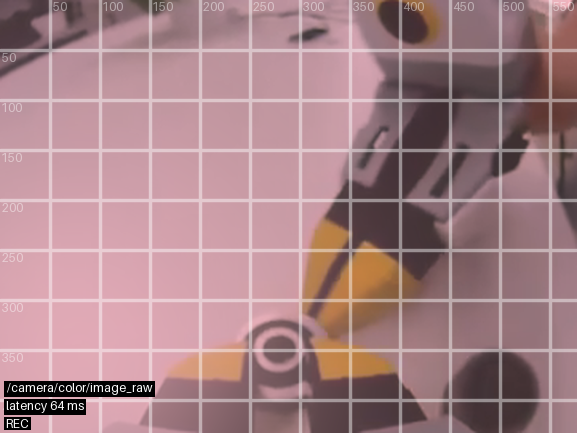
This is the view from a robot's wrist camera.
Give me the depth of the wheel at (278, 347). 12.3 cm
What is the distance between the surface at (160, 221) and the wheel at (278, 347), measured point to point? 12.5 cm
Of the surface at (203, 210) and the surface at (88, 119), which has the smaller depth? The surface at (203, 210)
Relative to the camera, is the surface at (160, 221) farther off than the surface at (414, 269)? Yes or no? Yes
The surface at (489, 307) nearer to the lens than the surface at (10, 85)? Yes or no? Yes
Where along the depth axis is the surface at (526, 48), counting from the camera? 10.2 cm
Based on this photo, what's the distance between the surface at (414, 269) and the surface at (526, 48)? 10.4 cm
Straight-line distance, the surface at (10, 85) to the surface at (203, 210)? 75.5 cm
